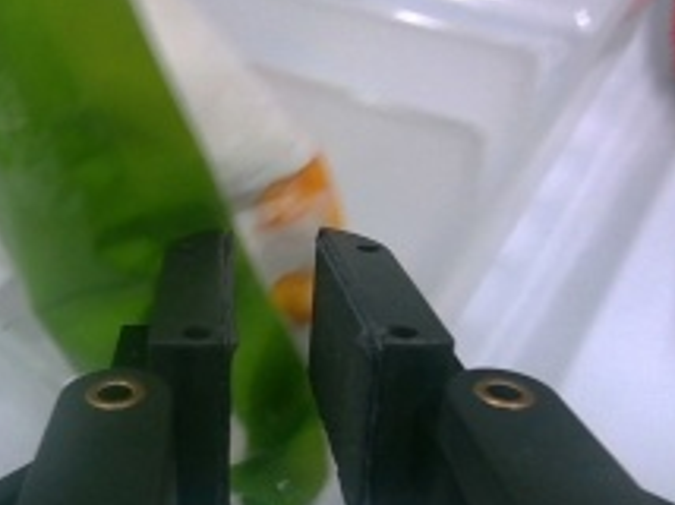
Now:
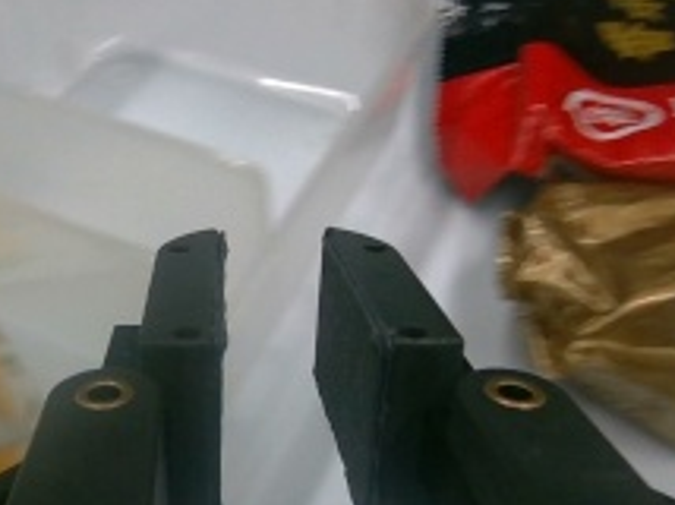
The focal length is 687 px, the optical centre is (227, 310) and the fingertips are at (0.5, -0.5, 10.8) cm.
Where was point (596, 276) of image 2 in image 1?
out of view
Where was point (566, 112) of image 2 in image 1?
out of view
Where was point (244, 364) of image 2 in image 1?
[475, 275]
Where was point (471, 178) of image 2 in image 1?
out of view
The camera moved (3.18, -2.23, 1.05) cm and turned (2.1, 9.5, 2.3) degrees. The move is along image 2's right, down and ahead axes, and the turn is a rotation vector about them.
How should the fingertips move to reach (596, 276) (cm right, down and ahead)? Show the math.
Match in image 1: out of view, so can't triangulate
Estimated depth ≈ 17.2 cm
Right of the camera = (x − centre x) × depth ÷ focal length = (596 − 227) × 17.2 ÷ 687 = 9.2 cm
Down from the camera = (y − centre y) × depth ÷ focal length = (276 − 310) × 17.2 ÷ 687 = -0.9 cm
Offset = (right, down, depth) − fingertips = (9.2, -0.9, 17.2) − (0.5, -0.5, 10.8) = (8.7, -0.4, 6.4) cm
Between the fingers? no
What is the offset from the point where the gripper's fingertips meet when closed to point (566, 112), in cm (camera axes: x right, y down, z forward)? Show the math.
Match in image 1: out of view, so can't triangulate
Estimated depth ≈ 20.5 cm
Right of the camera = (x − centre x) × depth ÷ focal length = (566 − 227) × 20.5 ÷ 687 = 10.1 cm
Down from the camera = (y − centre y) × depth ÷ focal length = (112 − 310) × 20.5 ÷ 687 = -5.9 cm
Offset = (right, down, depth) − fingertips = (10.1, -5.9, 20.5) − (0.5, -0.5, 10.8) = (9.6, -5.4, 9.7) cm
Between the fingers? no
